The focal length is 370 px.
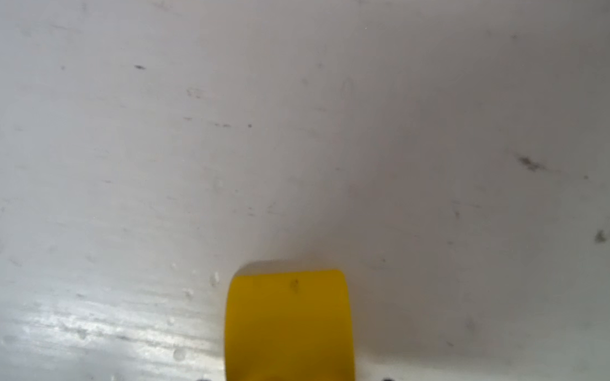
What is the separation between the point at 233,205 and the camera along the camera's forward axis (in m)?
0.101

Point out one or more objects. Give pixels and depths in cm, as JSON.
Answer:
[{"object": "yellow brick", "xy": [291, 331], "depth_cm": 8.9}]

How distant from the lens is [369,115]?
0.098 meters

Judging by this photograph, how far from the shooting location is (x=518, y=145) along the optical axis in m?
0.101

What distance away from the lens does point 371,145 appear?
0.327 feet

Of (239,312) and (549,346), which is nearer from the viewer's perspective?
(239,312)

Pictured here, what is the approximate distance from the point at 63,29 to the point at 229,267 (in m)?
0.071

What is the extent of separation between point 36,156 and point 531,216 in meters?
0.135

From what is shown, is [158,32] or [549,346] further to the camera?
[549,346]

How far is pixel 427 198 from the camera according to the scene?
10.3 centimetres

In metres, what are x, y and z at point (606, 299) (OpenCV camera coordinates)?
(0.087, 0.029, 0.110)

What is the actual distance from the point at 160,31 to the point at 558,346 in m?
0.139

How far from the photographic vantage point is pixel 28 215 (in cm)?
9.9

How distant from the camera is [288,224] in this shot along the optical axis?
0.103 m

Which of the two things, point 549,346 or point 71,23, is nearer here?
point 71,23

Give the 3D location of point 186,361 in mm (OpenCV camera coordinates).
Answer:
(-35, 48, 110)

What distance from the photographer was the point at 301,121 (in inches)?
3.84

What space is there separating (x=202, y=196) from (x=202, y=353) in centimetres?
4.5
